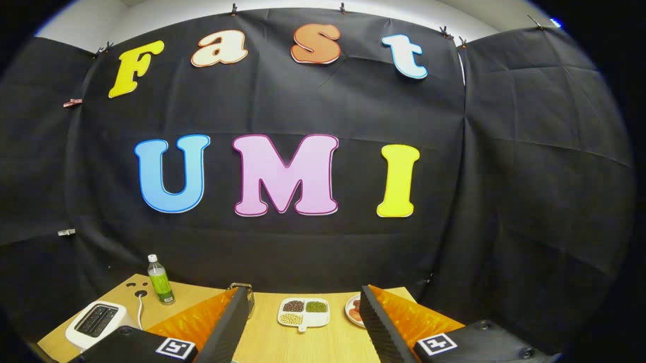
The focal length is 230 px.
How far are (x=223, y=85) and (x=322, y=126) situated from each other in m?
0.419

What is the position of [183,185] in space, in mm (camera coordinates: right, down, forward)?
(-505, 5, 733)

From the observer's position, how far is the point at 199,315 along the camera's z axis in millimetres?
88

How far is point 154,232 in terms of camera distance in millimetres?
718

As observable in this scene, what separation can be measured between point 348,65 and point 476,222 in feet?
3.089

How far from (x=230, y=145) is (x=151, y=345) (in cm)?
78.7

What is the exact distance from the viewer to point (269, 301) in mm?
678

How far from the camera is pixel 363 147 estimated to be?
0.833 meters

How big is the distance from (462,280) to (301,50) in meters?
1.338

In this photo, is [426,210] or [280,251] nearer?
[280,251]

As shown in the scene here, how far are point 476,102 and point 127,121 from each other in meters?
1.600

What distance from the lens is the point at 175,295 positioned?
62.3 centimetres

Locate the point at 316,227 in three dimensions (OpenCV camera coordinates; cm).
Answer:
(-2.1, 18.9, 80.5)

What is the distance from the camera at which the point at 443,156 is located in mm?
906

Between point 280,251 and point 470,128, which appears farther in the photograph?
point 470,128

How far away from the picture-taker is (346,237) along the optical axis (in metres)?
0.822

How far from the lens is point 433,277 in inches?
35.54

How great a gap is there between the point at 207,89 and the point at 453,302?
149.6 centimetres

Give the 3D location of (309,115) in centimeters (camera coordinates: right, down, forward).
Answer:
(-4.5, -27.4, 80.1)

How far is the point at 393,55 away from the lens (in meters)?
0.879

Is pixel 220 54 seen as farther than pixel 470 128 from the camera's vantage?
No
